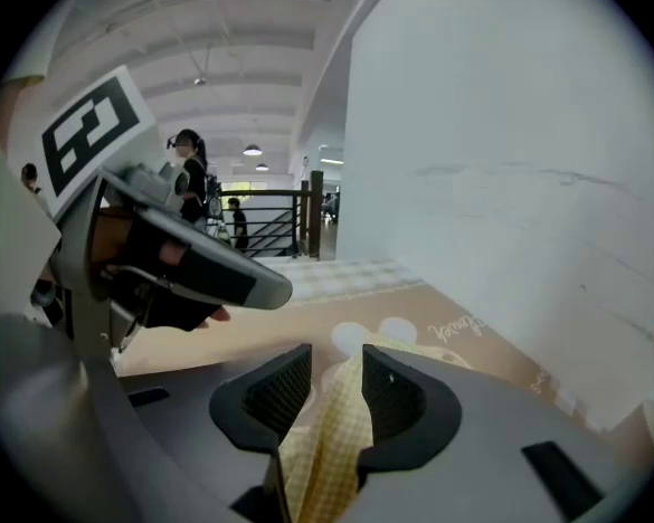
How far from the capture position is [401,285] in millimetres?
374

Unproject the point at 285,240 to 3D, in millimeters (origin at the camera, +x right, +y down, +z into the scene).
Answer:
(-737, -369, 2958)

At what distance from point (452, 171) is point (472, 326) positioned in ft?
1.062

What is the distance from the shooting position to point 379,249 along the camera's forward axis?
0.610 meters

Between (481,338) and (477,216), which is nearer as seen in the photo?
(481,338)

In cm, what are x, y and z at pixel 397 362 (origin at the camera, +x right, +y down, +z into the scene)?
(3.7, 5.4, 7.7)

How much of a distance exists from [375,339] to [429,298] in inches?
7.16

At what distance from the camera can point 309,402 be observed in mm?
136

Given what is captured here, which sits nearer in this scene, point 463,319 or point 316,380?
point 316,380

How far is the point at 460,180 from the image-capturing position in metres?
0.280

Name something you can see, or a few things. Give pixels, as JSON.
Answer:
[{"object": "yellow cloth", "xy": [325, 455]}]

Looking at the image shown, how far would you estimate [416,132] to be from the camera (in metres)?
0.372

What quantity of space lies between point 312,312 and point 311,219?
6.676 feet

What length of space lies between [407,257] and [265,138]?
544.0cm

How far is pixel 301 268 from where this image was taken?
44.3 cm

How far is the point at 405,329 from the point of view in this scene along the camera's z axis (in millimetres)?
240

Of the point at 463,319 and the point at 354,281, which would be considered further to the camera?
the point at 354,281

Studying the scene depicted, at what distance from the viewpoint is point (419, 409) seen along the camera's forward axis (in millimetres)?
47
